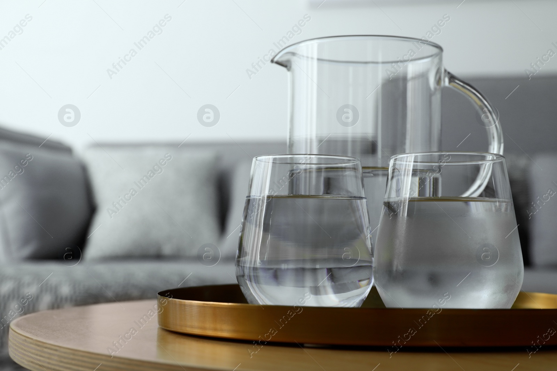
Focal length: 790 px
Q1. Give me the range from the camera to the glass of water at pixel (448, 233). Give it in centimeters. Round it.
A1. 49 centimeters

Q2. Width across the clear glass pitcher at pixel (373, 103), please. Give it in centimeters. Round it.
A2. 18 centimeters

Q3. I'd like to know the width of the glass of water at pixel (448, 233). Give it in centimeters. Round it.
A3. 10 centimeters

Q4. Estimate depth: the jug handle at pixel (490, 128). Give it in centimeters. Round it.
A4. 63 centimeters

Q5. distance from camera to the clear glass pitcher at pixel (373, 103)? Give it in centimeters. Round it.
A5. 60 centimeters

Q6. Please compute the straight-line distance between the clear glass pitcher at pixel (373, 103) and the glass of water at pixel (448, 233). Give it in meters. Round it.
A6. 0.15 meters

